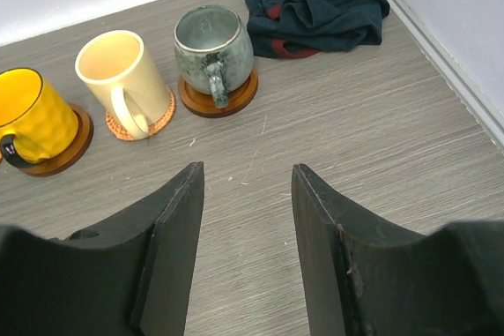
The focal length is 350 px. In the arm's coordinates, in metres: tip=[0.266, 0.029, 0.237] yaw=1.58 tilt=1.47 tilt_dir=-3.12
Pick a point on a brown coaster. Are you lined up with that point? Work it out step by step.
Brown coaster: at (200, 103)
Going straight down, the gripper lands at: (282, 277)
Gap right in the image ~ -0.095 m
Gap up in the image ~ 0.211 m
Image right, in the arm's axes = (cos(yaw), sin(yaw)) = (cos(1.58), sin(1.58)) = (-0.009, 1.000)
Image up, in the arm's axes = (-sin(yaw), cos(yaw)) = (-1.000, -0.009)
Move = gap right * image right + gap up * image up = -0.095 * (-0.009, 1.000) + 0.211 * (-1.000, -0.009) = (-0.210, -0.097) m
Target = tip + move = (0.266, 0.029) + (-0.210, -0.097) = (0.056, -0.068) m
Distance to move = sqrt((-0.210)**2 + (-0.097)**2) = 0.231 m
Lined up (within 0.02 m)? 0.231 >= 0.02, so no
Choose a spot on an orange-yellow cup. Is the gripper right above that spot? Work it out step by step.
Orange-yellow cup: at (36, 130)
Going straight down, the gripper lands at: (282, 277)
Gap right in the image ~ -0.267 m
Gap up in the image ~ 0.148 m
Image right, in the arm's axes = (cos(yaw), sin(yaw)) = (cos(1.58), sin(1.58)) = (-0.009, 1.000)
Image up, in the arm's axes = (-sin(yaw), cos(yaw)) = (-1.000, -0.009)
Move = gap right * image right + gap up * image up = -0.267 * (-0.009, 1.000) + 0.148 * (-1.000, -0.009) = (-0.146, -0.268) m
Target = tip + move = (0.266, 0.029) + (-0.146, -0.268) = (0.120, -0.239) m
Distance to move = sqrt((-0.146)**2 + (-0.268)**2) = 0.305 m
Lined up (within 0.02 m)? 0.305 >= 0.02, so no
